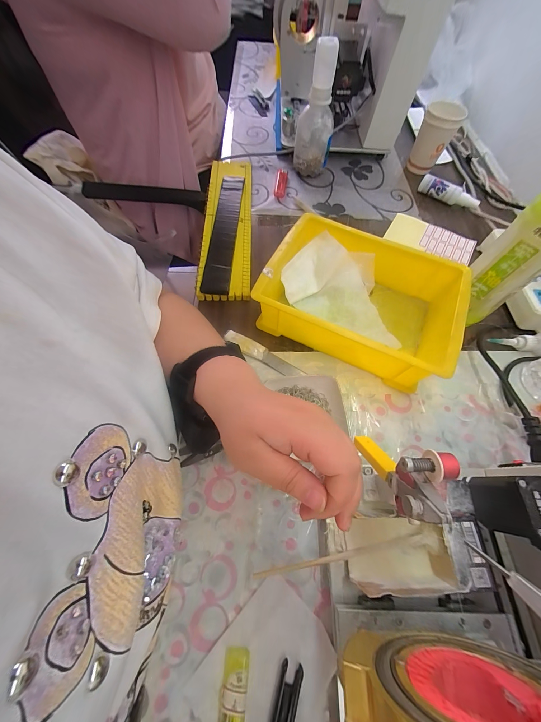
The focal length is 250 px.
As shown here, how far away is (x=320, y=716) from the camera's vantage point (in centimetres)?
20.4

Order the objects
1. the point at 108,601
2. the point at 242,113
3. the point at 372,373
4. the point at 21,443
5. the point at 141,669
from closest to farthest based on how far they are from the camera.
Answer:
the point at 21,443 < the point at 108,601 < the point at 141,669 < the point at 372,373 < the point at 242,113

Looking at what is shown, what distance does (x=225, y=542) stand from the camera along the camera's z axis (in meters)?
0.256

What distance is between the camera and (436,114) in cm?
46.6

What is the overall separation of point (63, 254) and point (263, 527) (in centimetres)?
29.3

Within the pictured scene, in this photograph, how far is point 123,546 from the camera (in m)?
0.168

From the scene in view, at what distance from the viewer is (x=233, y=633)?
0.739 ft

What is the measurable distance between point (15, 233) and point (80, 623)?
0.773ft

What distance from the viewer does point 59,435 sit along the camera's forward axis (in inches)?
5.96

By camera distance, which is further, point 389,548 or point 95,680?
point 389,548

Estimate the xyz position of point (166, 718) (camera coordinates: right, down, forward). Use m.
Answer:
(-0.085, 0.290, 0.205)

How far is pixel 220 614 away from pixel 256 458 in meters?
0.191

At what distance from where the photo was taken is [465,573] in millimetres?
201

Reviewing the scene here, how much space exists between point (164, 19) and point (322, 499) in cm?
70.8

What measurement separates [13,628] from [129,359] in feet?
0.524

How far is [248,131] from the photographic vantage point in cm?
58.6

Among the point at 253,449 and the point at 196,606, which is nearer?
the point at 253,449

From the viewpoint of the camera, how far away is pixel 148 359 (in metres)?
0.230

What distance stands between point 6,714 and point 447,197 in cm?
76.1

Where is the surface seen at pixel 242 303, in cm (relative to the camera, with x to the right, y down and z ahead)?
(-4.3, -8.9, 38.8)

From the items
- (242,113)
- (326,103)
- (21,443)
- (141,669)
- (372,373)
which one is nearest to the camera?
(21,443)

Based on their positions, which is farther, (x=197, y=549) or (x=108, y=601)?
(x=197, y=549)

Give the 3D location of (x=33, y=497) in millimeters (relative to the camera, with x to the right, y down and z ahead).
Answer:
(-127, 73, 135)
